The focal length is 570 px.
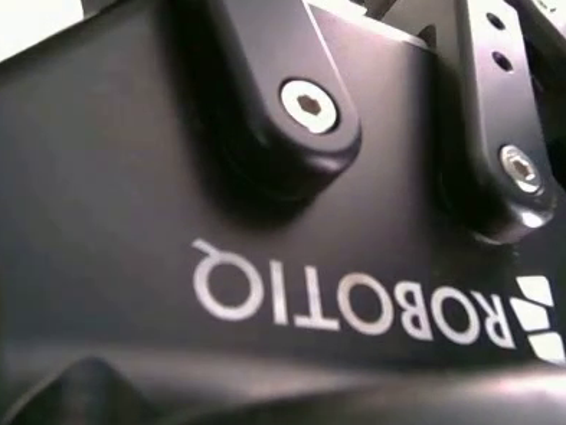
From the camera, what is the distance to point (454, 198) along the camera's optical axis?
0.274 ft

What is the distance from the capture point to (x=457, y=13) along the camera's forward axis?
102 millimetres

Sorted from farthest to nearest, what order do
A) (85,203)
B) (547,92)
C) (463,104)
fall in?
(547,92) → (463,104) → (85,203)

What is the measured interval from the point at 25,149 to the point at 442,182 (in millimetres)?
57

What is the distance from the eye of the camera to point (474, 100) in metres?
0.09

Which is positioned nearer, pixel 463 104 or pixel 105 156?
pixel 105 156

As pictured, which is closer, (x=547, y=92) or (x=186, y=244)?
(x=186, y=244)

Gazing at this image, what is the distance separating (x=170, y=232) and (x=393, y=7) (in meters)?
0.09

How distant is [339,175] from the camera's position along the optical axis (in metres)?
0.07

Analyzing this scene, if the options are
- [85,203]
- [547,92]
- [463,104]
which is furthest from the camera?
[547,92]

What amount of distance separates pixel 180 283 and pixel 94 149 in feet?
0.06

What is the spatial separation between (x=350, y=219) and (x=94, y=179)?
3.2 cm

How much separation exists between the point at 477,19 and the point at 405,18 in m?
0.02

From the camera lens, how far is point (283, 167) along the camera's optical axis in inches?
2.64

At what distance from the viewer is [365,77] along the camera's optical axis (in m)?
0.09

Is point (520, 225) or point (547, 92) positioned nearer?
point (520, 225)

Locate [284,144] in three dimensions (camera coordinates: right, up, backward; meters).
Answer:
(0.000, 0.008, -0.066)

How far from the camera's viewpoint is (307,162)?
67 mm

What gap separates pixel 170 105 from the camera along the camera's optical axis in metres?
0.07

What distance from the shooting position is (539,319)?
0.270 feet

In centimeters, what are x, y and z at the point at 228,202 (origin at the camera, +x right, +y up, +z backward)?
(-0.6, 0.1, -6.8)

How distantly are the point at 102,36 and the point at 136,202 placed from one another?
25mm

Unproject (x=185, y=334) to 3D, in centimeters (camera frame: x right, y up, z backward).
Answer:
(-1.0, -1.2, -5.9)
